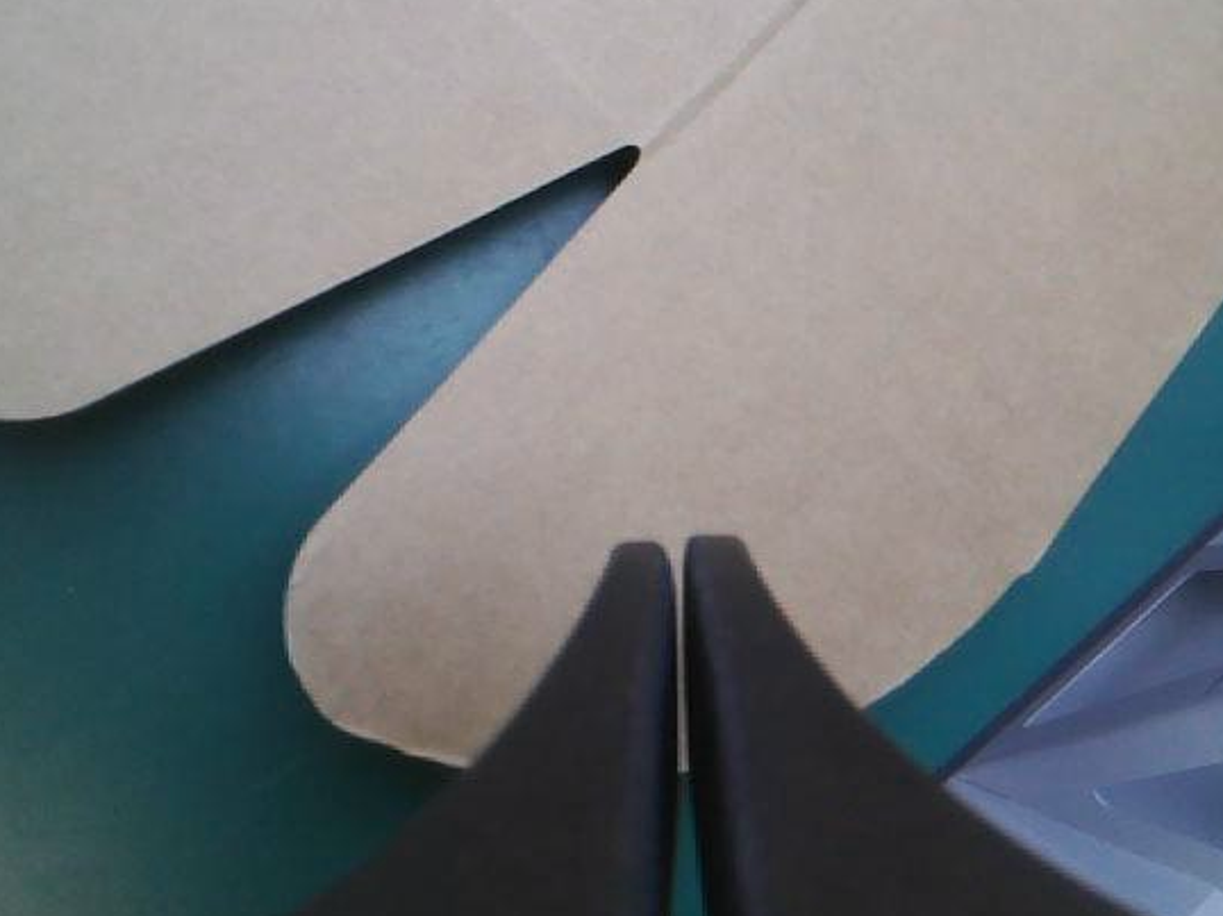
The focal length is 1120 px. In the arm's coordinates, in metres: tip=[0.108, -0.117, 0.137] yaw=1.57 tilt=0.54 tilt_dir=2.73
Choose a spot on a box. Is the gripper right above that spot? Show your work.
Box: at (860, 294)
Where the gripper would land: (580, 572)
Offset right in the picture ≈ 0.053 m
Offset up in the picture ≈ 0.047 m
Picture right, in the arm's axes = (cos(yaw), sin(yaw)) = (cos(1.57), sin(1.57)) = (0.001, 1.000)
Picture up, in the arm's axes = (-sin(yaw), cos(yaw)) = (-1.000, 0.001)
Move = offset right · picture right + offset up · picture up = 0.053 · (0.001, 1.000) + 0.047 · (-1.000, 0.001) = (-0.047, 0.053) m
New position = tip + move = (0.108, -0.117) + (-0.047, 0.053) = (0.061, -0.064) m
Length of the move = √((-0.047)² + 0.053²) = 0.071 m
Lined up (within 0.02 m)? 0.071 ≥ 0.02, so no
